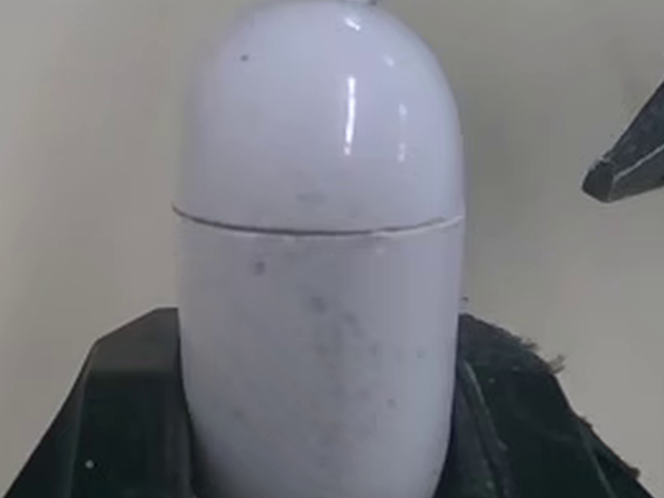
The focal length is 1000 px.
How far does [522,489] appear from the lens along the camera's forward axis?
6.6cm

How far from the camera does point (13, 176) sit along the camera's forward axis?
27.4cm

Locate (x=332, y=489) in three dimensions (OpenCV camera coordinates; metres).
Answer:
(0.000, 0.017, 0.070)

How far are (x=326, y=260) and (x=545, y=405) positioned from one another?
20mm

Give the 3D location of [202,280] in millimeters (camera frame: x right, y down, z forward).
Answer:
(-9, 2, 71)

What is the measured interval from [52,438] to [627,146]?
0.231 ft

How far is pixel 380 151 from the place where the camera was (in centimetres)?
6.7

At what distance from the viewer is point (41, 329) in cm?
23.6

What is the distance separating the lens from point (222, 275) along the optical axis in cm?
6.9

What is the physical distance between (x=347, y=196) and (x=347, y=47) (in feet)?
0.037

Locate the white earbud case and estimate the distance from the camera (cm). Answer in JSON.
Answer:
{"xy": [316, 283], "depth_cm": 6.7}

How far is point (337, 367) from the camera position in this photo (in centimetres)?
6.8

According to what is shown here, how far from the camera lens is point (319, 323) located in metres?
0.067

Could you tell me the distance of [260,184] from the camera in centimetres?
6.7
